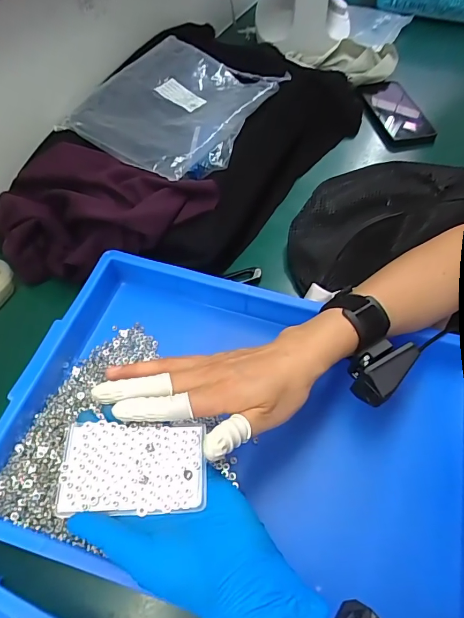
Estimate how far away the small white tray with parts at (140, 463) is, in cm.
28.5
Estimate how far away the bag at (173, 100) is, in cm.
56.8
